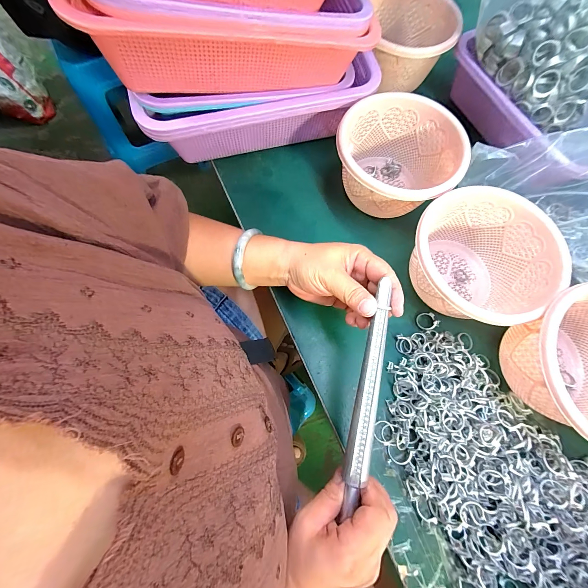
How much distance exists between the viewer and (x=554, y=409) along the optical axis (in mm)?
258

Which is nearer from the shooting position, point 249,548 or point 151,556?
point 151,556

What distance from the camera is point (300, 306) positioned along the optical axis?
1.113ft

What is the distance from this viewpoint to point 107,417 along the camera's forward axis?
4.80 inches

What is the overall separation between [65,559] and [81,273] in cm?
13.6

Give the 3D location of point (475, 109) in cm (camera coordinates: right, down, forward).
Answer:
(29.5, -30.0, 43.9)

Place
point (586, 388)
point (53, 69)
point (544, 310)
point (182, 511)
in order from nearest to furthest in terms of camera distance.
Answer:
point (182, 511) → point (544, 310) → point (586, 388) → point (53, 69)

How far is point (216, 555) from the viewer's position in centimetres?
15.2

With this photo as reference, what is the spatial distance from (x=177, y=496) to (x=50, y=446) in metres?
0.07

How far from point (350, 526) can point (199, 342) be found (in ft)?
0.62

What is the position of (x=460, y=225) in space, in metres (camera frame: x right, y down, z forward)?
(0.208, -0.086, 0.338)

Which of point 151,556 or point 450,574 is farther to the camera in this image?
point 450,574

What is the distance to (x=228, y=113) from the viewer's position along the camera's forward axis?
1.021 feet

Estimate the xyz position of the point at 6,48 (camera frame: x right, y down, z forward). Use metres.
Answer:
(-1.209, -1.035, 1.139)

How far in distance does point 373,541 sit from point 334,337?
18.5cm

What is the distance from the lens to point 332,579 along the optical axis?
0.20 metres

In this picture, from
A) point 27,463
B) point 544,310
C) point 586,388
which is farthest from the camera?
point 586,388

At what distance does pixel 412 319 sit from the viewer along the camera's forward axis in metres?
0.34

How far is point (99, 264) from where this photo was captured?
0.17 meters

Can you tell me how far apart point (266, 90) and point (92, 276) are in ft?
0.95

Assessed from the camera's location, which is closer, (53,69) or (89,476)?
(89,476)

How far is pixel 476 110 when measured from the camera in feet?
1.45

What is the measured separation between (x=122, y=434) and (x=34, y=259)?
0.336 feet
